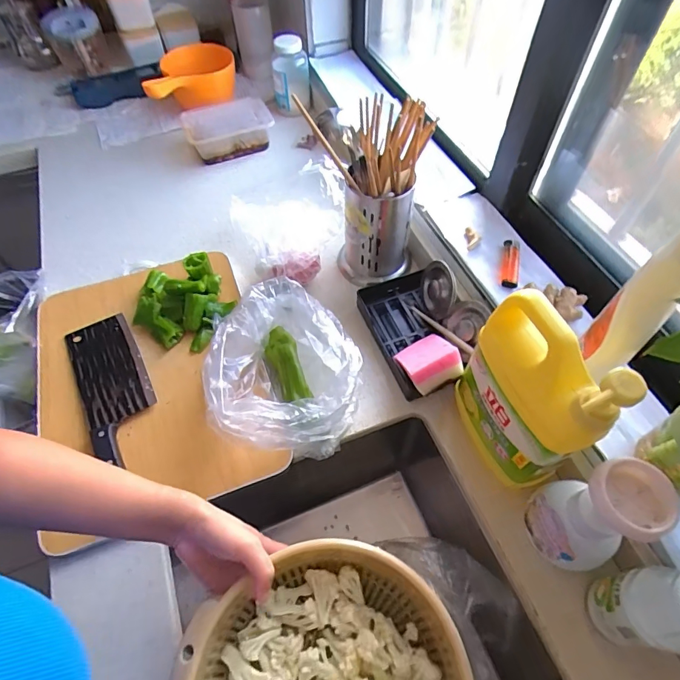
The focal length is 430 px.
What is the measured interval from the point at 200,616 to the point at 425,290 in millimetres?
482

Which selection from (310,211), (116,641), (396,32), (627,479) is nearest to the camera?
(627,479)

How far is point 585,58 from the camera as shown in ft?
1.668

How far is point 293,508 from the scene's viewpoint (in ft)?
2.251

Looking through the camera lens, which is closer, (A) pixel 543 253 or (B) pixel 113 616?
(B) pixel 113 616

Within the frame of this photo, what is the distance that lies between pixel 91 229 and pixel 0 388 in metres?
0.428

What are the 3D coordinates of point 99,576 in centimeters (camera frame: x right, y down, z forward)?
(-26.5, 26.0, 47.8)

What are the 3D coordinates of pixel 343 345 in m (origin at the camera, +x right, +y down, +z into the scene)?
(0.005, 0.006, 0.518)

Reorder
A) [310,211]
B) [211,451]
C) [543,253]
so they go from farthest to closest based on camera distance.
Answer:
[543,253], [310,211], [211,451]

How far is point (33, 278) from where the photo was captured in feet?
2.292

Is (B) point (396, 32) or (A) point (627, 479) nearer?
(A) point (627, 479)

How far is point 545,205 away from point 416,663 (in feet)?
2.026

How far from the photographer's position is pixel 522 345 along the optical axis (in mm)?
408

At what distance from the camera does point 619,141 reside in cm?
58.2

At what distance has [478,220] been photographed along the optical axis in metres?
0.668

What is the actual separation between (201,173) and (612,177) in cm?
72.5

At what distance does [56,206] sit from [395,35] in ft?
2.942

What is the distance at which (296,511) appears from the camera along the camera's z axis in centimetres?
69.2

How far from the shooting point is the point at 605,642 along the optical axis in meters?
0.445

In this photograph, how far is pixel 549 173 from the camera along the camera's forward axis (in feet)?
2.080

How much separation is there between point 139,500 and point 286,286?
0.995ft

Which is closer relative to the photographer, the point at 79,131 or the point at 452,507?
the point at 452,507

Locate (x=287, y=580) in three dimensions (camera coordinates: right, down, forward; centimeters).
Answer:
(-5.4, 25.0, 45.1)
